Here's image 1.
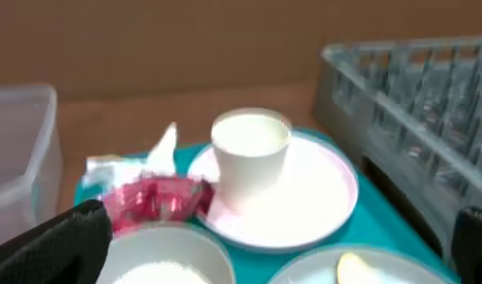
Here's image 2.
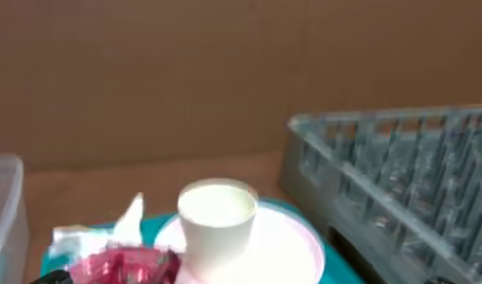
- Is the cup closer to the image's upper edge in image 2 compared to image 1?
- No
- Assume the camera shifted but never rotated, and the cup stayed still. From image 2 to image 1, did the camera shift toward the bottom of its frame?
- Yes
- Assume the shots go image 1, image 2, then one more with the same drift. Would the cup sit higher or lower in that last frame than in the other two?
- Lower
